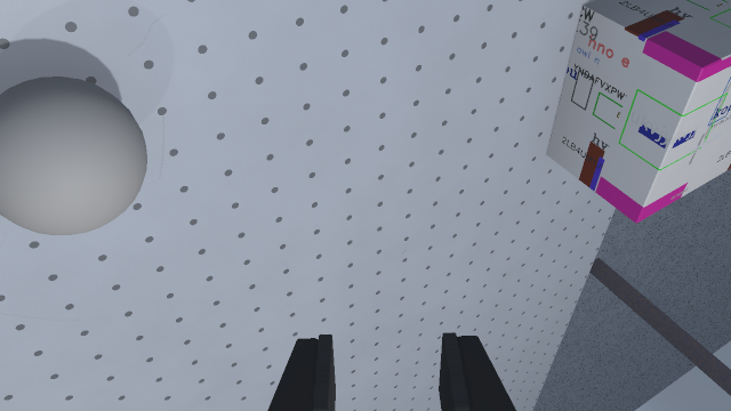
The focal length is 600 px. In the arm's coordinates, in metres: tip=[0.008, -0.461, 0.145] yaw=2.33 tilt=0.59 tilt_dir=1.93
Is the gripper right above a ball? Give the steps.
Ball: at (67, 155)
Where the gripper would land: above the picture
Gap right in the picture: about -0.036 m
Gap up in the picture: about -0.029 m
Picture right, in the arm's axes = (cos(yaw), sin(yaw)) = (cos(2.33), sin(2.33)) = (-0.688, 0.725)
Picture up, in the arm's axes = (-sin(yaw), cos(yaw)) = (-0.725, -0.688)
Move = gap right * picture right + gap up * picture up = -0.036 * (-0.688, 0.725) + (-0.029) * (-0.725, -0.688) = (0.046, -0.006) m
Goal = tip + move = (0.008, -0.461) + (0.046, -0.006) = (0.054, -0.467) m
Length of the move = sqrt(0.046^2 + (-0.006)^2) = 0.046 m
Lined up (within 0.02 m)? 0.046 >= 0.02, so no
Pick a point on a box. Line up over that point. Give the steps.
Box: at (647, 101)
Where the gripper would land: above the picture
Gap right in the picture: about 0.264 m
Gap up in the picture: about -0.118 m
Picture right, in the arm's axes = (cos(yaw), sin(yaw)) = (cos(2.33), sin(2.33)) = (-0.688, 0.725)
Picture up, in the arm's axes = (-sin(yaw), cos(yaw)) = (-0.725, -0.688)
Move = gap right * picture right + gap up * picture up = 0.264 * (-0.688, 0.725) + (-0.118) * (-0.725, -0.688) = (-0.096, 0.273) m
Goal = tip + move = (0.008, -0.461) + (-0.096, 0.273) = (-0.088, -0.188) m
Length of the move = sqrt((-0.096)^2 + 0.273^2) = 0.289 m
Lined up before the move (within 0.02 m)? 0.289 >= 0.02, so no
